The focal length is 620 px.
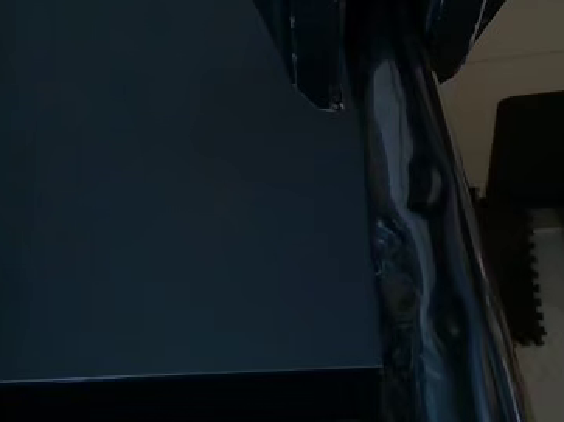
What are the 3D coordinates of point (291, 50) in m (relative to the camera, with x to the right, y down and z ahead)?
(0.001, -0.023, 0.086)

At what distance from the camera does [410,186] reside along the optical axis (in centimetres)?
7.4

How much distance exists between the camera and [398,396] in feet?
0.234

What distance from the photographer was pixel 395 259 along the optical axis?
2.93 inches

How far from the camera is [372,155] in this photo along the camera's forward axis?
78mm

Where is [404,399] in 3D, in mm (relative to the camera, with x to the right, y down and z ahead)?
(14, 21, 71)

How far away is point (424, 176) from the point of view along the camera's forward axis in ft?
0.242

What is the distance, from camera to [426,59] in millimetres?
81

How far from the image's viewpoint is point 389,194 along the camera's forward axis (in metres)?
0.076

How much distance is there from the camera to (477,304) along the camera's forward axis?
7.1cm

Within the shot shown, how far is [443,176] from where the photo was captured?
0.074 m

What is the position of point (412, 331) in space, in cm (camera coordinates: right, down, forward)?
(1.5, 1.4, 7.2)
